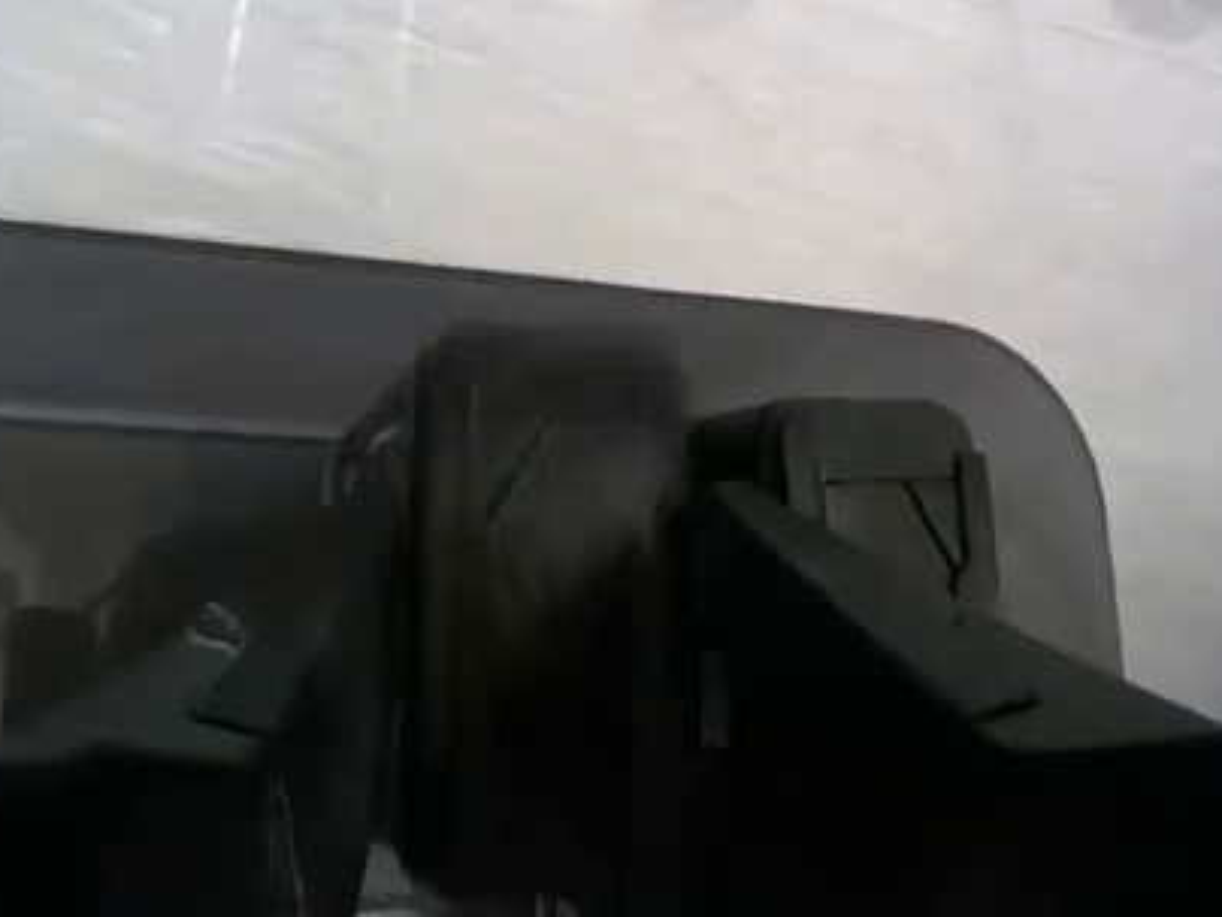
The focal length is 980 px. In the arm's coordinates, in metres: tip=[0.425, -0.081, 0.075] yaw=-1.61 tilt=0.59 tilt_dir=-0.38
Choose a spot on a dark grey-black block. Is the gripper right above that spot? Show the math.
Dark grey-black block: at (530, 543)
Going straight down, the gripper lands at: (573, 538)
Offset right in the picture ~ -0.010 m
Offset up in the picture ~ 0.000 m
Picture right, in the arm's axes = (cos(yaw), sin(yaw)) = (cos(-1.61), sin(-1.61)) = (-0.039, -0.999)
Picture up, in the arm's axes = (-sin(yaw), cos(yaw)) = (0.999, -0.039)
Move = offset right * picture right + offset up * picture up = -0.010 * (-0.039, -0.999) + 0.000 * (0.999, -0.039) = (0.000, 0.010) m
New position = tip + move = (0.425, -0.081) + (0.000, 0.010) = (0.425, -0.071) m
Length of the move = sqrt(0.000**2 + 0.010**2) = 0.010 m
Lined up (within 0.02 m)? 0.010 < 0.02, so yes
